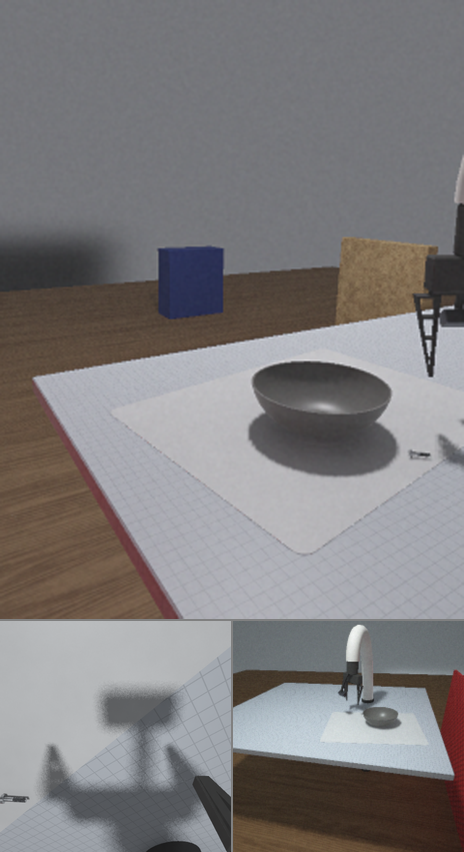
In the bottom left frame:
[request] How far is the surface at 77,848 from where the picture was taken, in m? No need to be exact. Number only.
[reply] 0.25
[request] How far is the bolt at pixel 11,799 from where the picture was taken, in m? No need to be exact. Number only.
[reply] 0.18
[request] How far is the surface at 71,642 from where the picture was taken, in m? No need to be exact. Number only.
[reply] 0.12
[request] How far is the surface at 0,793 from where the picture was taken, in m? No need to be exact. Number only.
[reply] 0.19
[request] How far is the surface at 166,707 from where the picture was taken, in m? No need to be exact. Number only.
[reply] 0.15
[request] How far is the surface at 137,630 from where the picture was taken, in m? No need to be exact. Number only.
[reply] 0.11
